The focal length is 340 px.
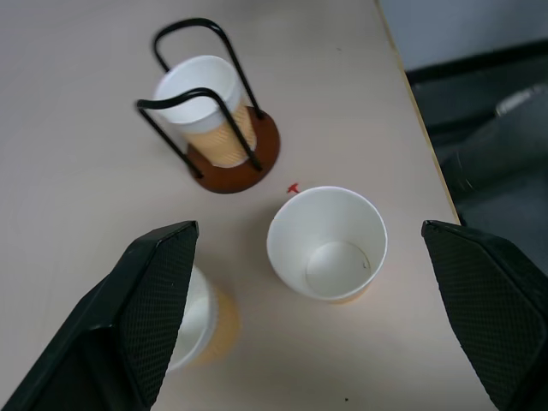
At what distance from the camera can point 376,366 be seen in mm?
251

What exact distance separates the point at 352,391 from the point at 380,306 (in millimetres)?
66

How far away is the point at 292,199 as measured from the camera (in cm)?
22.7

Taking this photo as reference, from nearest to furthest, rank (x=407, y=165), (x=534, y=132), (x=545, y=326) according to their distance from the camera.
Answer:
(x=545, y=326) → (x=407, y=165) → (x=534, y=132)

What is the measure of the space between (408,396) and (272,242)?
0.490ft

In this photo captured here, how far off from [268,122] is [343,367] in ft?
0.785

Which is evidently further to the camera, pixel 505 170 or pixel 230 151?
pixel 505 170

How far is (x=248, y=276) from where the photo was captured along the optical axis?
30.3 centimetres

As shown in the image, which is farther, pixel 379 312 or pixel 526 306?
pixel 379 312

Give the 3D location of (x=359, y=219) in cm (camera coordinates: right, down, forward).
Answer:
(6.1, 0.9, 24.1)

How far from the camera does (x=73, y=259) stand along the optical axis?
357 millimetres

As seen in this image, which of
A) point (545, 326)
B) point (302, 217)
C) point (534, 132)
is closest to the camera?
point (545, 326)

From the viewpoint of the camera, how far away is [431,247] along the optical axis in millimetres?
100

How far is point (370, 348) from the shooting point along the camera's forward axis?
0.256 metres

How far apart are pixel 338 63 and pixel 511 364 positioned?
1.178 ft

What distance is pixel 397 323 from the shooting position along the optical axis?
25.8 cm

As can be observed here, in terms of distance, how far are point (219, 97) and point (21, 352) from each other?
0.319 meters

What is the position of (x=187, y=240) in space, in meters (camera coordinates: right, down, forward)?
(-0.024, 0.009, 0.095)

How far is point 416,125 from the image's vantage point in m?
0.321

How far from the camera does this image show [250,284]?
29.9 centimetres

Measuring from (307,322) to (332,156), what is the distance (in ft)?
0.515

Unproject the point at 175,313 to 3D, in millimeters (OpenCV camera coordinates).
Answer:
(-25, 27, 84)

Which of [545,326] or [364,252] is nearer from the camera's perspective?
[545,326]
